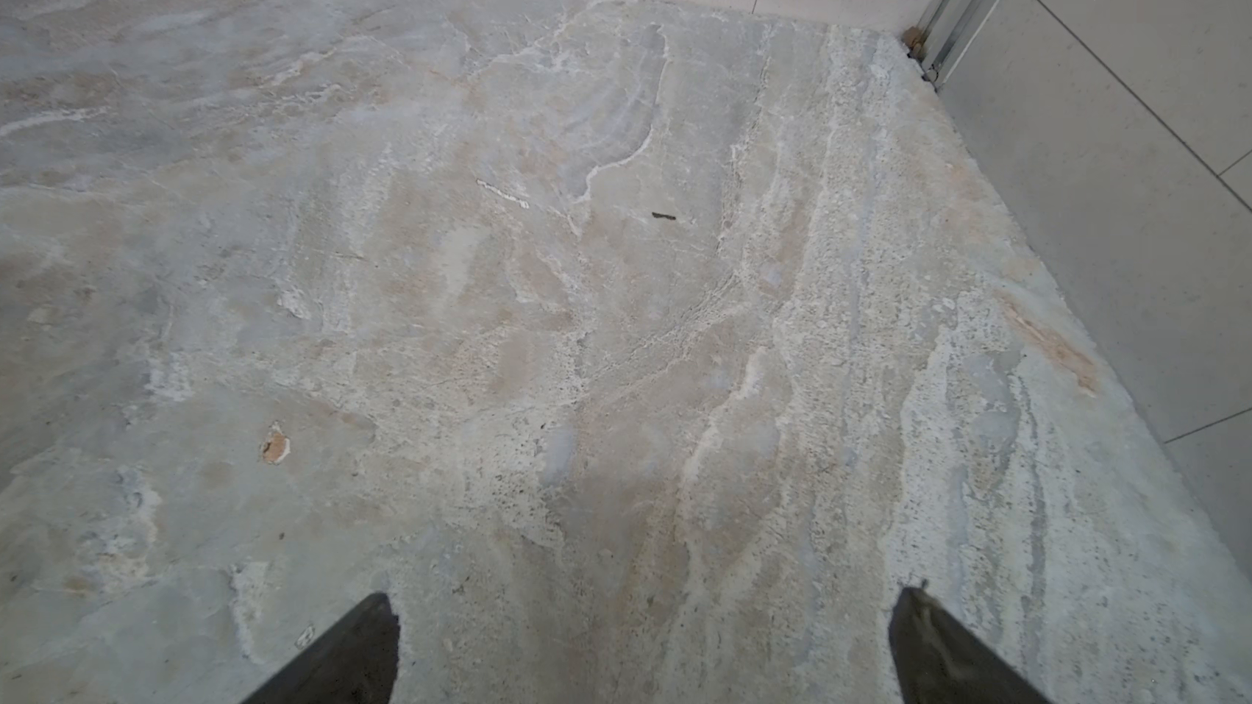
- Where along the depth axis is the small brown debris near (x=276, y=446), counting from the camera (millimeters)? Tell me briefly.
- 154 mm from the camera.
